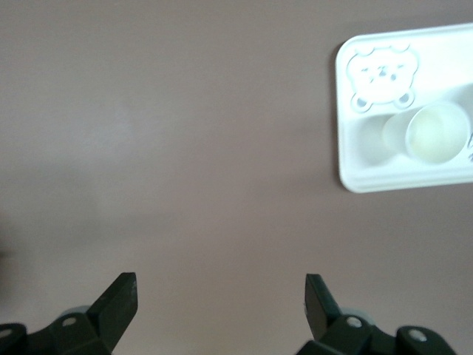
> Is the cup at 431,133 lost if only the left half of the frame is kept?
yes
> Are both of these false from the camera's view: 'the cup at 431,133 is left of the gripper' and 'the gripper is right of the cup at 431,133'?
yes
